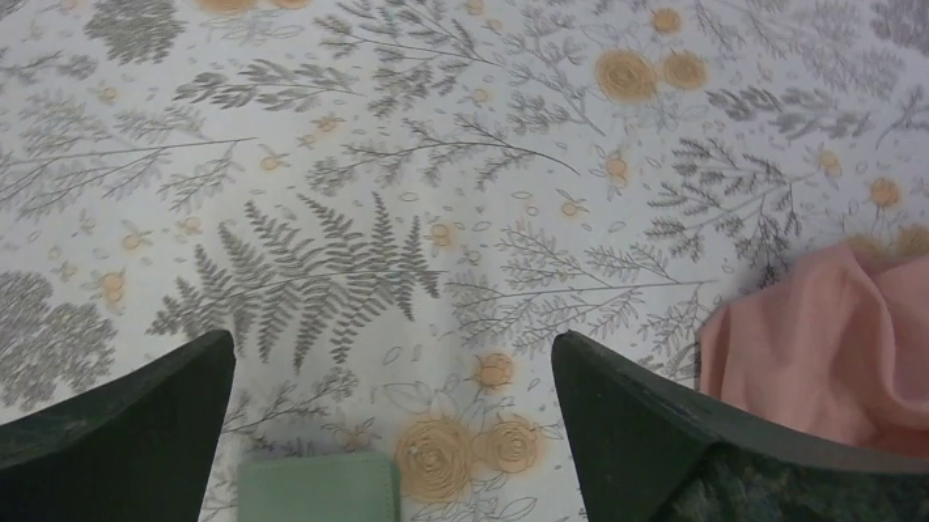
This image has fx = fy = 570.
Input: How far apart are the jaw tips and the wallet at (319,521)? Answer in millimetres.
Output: That's about 152 mm.
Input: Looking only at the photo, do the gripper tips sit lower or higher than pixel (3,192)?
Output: In the photo, the gripper tips appear lower than pixel (3,192).
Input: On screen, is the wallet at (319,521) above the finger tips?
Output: No.
